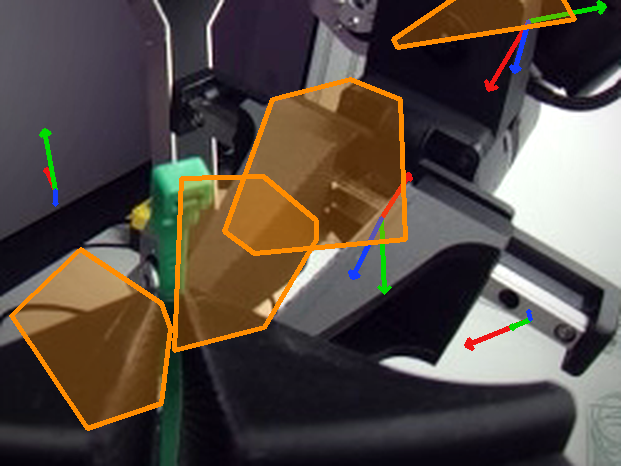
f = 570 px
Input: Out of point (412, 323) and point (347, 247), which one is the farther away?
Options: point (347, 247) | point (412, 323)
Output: point (412, 323)
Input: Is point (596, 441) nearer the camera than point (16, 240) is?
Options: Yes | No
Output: Yes
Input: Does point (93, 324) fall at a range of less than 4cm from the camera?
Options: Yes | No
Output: No
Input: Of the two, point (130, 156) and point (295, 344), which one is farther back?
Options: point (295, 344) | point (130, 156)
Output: point (130, 156)
